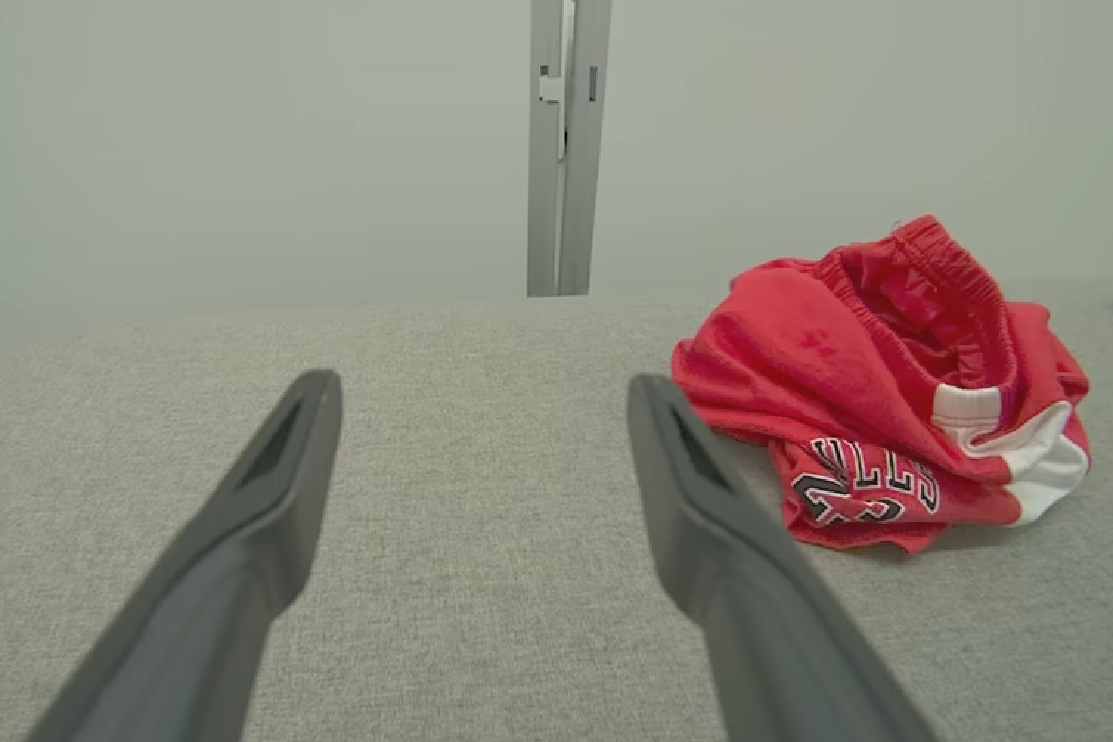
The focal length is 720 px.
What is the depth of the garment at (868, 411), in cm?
30.6
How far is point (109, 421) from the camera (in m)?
0.396
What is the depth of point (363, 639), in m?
0.261
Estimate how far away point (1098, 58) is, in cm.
79.4
